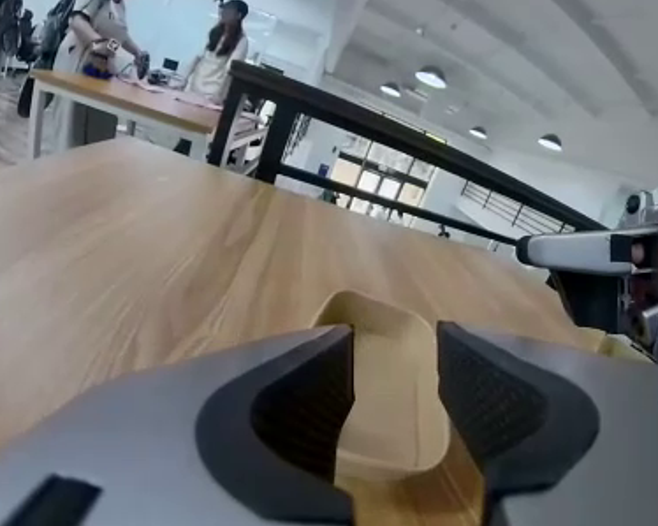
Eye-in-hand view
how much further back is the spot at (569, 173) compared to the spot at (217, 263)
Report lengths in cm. 409.9 centimetres
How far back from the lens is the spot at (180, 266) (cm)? 31.2 centimetres
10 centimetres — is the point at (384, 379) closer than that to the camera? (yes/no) no
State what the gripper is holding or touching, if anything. The gripper's fingers are open with a beige tray visible between them, and it doesn't appear to be holding anything.
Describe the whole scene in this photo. A gripper with two dark, curved fingers is over a wooden tabletop, with a shallow beige tray in front of it. Another robotic device is at the right edge, and a black rail runs along the far side of the table. Behind it is a bright, open room with people standing by another table, hanging ceiling lamps and large windows.
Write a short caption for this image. Gripper over a beige tray on a wooden table
